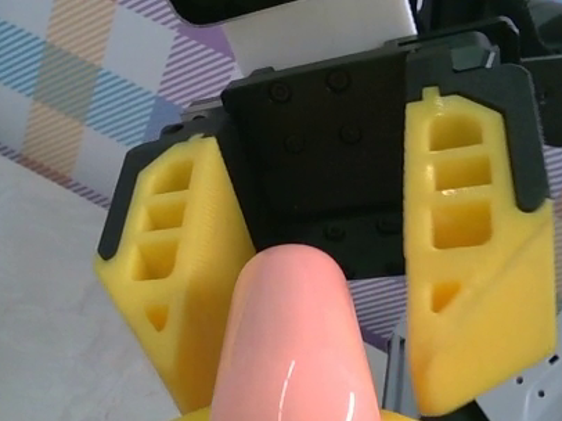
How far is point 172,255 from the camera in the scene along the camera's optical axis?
116mm

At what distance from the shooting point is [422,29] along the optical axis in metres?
0.240

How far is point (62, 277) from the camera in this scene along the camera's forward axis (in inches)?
23.46

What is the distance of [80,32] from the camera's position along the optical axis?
753 mm

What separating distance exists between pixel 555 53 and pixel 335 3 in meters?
0.119

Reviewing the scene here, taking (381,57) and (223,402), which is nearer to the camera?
(223,402)

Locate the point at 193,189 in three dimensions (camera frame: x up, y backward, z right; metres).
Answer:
(0.005, -0.124, -0.020)

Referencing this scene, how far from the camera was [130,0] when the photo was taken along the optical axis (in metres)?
0.724

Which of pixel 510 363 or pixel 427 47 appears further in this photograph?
pixel 427 47

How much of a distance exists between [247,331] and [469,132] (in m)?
0.066

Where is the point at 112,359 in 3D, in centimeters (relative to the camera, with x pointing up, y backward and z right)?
(-14.3, -51.7, -16.1)

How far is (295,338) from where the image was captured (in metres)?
0.068

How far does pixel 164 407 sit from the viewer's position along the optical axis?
0.488 m

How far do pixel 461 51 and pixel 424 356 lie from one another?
0.245 feet

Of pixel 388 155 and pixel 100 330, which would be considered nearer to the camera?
pixel 388 155

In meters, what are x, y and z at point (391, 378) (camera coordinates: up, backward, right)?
(-0.211, -0.670, 0.138)

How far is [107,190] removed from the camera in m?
0.819

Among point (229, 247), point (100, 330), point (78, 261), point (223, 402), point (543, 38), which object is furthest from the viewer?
point (78, 261)

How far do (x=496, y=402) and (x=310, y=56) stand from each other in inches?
13.57

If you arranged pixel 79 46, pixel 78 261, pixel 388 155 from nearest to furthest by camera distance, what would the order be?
pixel 388 155 → pixel 78 261 → pixel 79 46

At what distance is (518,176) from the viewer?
0.096 m

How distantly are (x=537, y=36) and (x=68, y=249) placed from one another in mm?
565

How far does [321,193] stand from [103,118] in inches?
27.14
